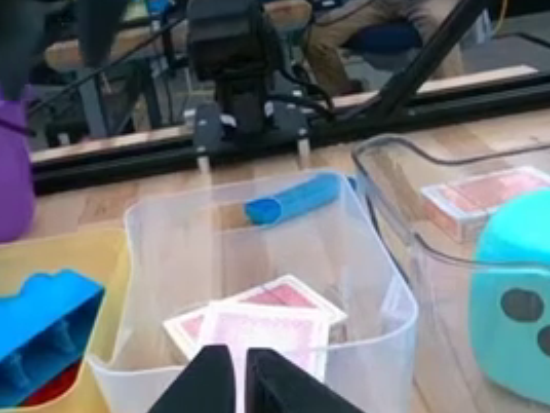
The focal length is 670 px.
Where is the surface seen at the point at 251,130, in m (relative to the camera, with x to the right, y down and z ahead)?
(-0.028, -0.080, 0.729)

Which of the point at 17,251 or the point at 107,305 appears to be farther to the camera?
the point at 17,251

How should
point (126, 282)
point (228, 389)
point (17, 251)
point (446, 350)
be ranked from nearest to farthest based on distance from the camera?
1. point (228, 389)
2. point (446, 350)
3. point (126, 282)
4. point (17, 251)

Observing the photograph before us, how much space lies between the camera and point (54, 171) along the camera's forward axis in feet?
2.474

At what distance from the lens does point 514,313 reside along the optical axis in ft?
0.886

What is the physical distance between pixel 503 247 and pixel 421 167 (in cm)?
31.7

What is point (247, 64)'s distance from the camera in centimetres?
70.5

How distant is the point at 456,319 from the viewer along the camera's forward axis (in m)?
0.279

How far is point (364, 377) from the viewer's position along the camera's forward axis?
264 mm

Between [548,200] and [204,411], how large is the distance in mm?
304

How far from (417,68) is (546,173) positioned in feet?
0.719

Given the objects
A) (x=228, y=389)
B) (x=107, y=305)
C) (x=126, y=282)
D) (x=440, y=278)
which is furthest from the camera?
(x=126, y=282)

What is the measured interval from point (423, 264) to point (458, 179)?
34.1 cm

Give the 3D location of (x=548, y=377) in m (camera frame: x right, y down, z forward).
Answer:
(0.111, 0.071, 0.285)

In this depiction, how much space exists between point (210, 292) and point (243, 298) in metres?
0.064

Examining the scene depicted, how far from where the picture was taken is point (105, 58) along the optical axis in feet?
1.094

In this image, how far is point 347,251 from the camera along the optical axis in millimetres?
439

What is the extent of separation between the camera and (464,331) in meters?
0.282

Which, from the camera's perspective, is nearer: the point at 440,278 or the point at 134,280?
the point at 440,278

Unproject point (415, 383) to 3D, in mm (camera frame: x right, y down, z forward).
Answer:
(70, 90, 342)

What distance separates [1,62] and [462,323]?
279 millimetres

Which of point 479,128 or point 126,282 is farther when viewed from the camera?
point 479,128

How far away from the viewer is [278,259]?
0.482 m
